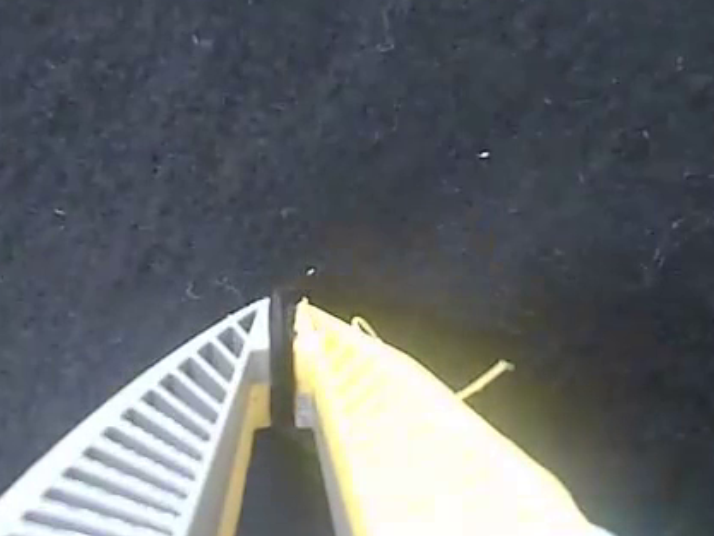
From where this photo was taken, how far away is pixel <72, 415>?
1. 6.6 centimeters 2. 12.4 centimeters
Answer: 2. 12.4 centimeters
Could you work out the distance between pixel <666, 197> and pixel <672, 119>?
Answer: 1.2 centimeters.
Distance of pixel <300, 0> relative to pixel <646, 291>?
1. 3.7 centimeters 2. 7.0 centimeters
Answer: 2. 7.0 centimeters
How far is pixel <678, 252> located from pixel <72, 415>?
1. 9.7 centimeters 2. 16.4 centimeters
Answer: 1. 9.7 centimeters
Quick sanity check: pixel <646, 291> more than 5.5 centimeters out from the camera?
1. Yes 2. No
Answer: 1. Yes
